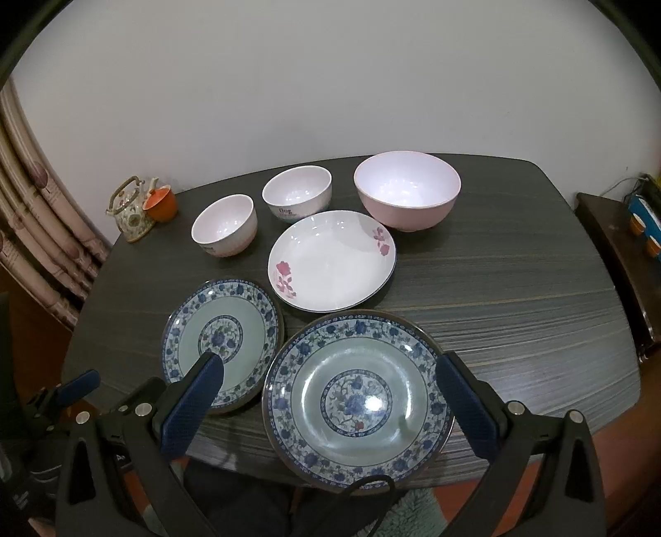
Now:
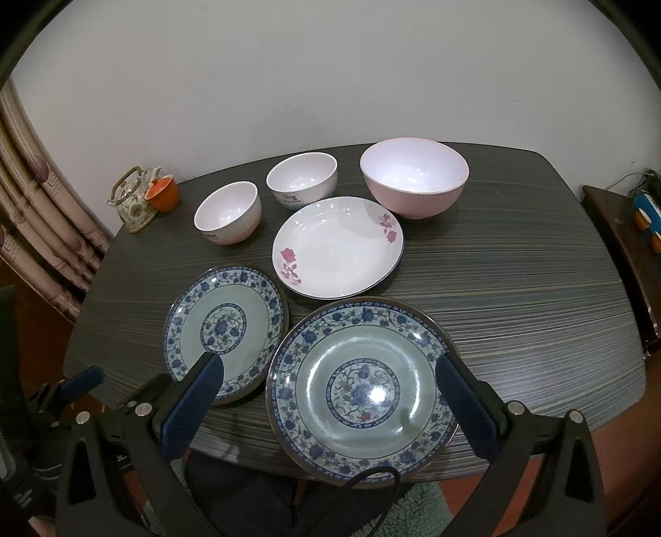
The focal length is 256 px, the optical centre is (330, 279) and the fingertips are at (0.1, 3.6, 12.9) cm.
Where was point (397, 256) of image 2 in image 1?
[390, 269]
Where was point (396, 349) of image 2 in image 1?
[388, 360]
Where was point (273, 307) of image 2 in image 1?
[268, 320]
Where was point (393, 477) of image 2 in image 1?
[387, 484]
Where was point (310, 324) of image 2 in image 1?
[305, 336]
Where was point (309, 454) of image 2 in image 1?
[304, 462]
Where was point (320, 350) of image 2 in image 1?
[314, 362]
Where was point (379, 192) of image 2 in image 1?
[372, 207]
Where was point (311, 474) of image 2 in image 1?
[307, 481]
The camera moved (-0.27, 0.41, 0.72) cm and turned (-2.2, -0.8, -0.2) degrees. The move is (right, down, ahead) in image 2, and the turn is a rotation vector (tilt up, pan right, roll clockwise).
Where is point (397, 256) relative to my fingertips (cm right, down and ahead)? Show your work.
In image 1: (390, 269)
Lens distortion: small
Corrected for the turn = (390, 269) rotated by (2.2, 0.8, 0.2) degrees = (394, 259)
Parallax in x = 394 - 397 = -3 px, too small to triangulate
Depth by eye ≈ 27.8 cm
Right of the camera = (x - centre x) × depth / focal length = (397 - 330) × 27.8 / 256 = 7.3 cm
Down from the camera = (y - centre y) × depth / focal length = (256 - 279) × 27.8 / 256 = -2.5 cm
From the fingertips = (right, down, depth) - fingertips = (7.3, -2.5, 27.8) - (0.1, 3.6, 12.9) = (7.2, -6.1, 14.9) cm
Is that point where the fingertips would close? no
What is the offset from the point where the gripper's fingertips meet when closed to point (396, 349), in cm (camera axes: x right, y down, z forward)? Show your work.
In image 1: (388, 360)
Lens distortion: small
Corrected for the turn = (388, 360) rotated by (2.2, 0.8, 0.2) degrees = (391, 350)
Parallax in x = 391 - 396 = -5 px, too small to triangulate
Depth by eye ≈ 24.3 cm
Right of the camera ≈ 6.5 cm
Down from the camera ≈ 7.0 cm
From the fingertips = (right, down, depth) - fingertips = (6.5, 7.0, 24.3) - (0.1, 3.6, 12.9) = (6.4, 3.4, 11.4) cm
Is that point where the fingertips would close? no
